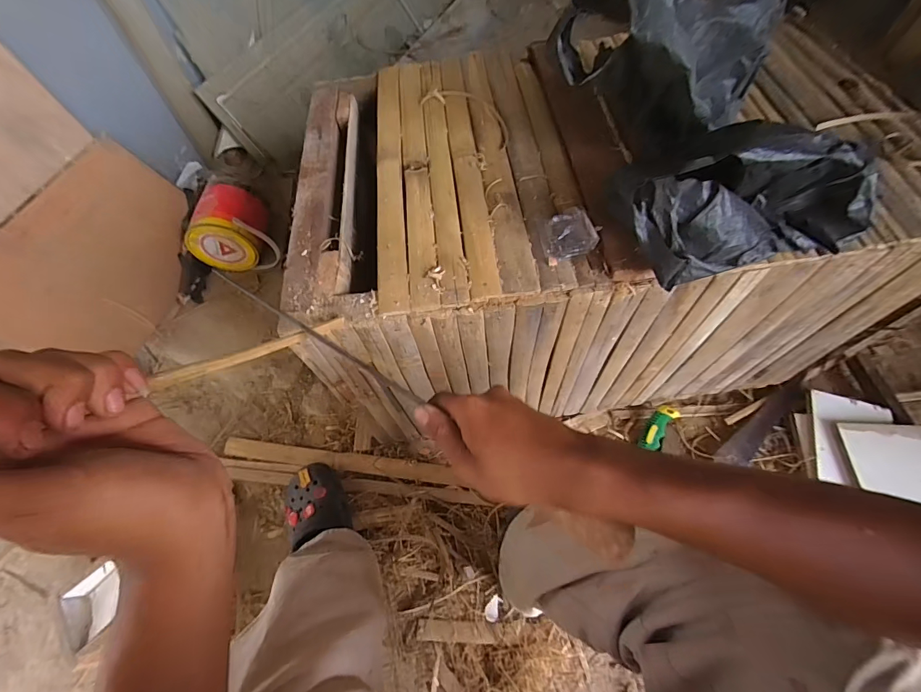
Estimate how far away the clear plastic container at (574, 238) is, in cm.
43.6
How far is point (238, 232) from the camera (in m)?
0.899
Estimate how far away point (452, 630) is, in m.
0.653
